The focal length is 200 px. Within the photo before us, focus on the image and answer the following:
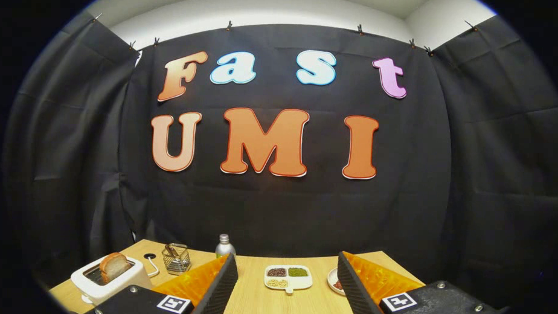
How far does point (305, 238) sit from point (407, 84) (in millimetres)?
1021

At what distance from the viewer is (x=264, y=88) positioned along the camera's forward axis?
83.7 centimetres

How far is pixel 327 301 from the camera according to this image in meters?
0.406

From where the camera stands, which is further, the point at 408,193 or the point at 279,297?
the point at 408,193

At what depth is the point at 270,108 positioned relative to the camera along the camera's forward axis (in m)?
0.825

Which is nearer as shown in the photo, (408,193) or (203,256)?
(203,256)

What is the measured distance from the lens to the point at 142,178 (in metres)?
0.928

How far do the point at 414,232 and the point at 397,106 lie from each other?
716 millimetres

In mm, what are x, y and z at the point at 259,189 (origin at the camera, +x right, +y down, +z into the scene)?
(-82, 155, 806)

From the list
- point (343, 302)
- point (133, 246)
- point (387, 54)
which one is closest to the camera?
point (343, 302)

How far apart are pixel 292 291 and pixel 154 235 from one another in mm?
910

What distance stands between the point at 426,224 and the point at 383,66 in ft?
3.140

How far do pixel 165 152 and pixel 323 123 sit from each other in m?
0.769

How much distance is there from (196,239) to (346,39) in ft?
4.671

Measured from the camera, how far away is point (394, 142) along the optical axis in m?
0.789

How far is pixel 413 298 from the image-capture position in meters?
0.049

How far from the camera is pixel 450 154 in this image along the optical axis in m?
0.747

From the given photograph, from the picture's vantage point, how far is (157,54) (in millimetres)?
933

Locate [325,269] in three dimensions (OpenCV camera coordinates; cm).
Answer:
(17.2, 47.8, 60.9)

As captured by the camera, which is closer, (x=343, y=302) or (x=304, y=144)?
(x=343, y=302)

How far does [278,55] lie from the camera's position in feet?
2.796

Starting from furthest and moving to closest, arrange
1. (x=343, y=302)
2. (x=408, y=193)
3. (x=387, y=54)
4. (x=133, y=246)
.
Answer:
(x=387, y=54) > (x=408, y=193) > (x=133, y=246) > (x=343, y=302)

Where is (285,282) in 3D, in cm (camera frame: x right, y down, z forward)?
(1.5, 45.0, 50.1)
